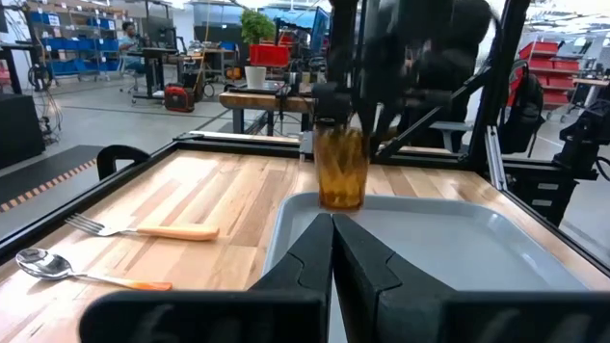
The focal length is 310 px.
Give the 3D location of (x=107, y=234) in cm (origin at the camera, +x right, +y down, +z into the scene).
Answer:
(-26.7, 8.5, 41.9)

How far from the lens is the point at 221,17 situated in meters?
4.904

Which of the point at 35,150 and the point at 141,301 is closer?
the point at 141,301

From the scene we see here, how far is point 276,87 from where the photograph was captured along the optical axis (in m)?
2.036

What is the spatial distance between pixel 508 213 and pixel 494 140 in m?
0.220

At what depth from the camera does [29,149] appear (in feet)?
10.246

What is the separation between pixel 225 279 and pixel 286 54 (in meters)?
1.995

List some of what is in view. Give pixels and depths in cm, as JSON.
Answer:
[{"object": "fork", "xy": [140, 229], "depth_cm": 42.9}]

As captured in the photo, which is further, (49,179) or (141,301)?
(49,179)

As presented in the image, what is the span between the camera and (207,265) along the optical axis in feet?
1.229

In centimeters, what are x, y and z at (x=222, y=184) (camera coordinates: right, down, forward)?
(-15.8, 2.5, 59.7)

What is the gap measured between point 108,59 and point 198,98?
1.513 meters

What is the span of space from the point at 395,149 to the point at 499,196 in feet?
0.786

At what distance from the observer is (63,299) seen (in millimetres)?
311

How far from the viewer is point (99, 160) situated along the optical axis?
0.620m

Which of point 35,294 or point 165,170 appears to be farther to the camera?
point 165,170

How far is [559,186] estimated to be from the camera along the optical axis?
75.1 centimetres

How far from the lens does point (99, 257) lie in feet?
1.225
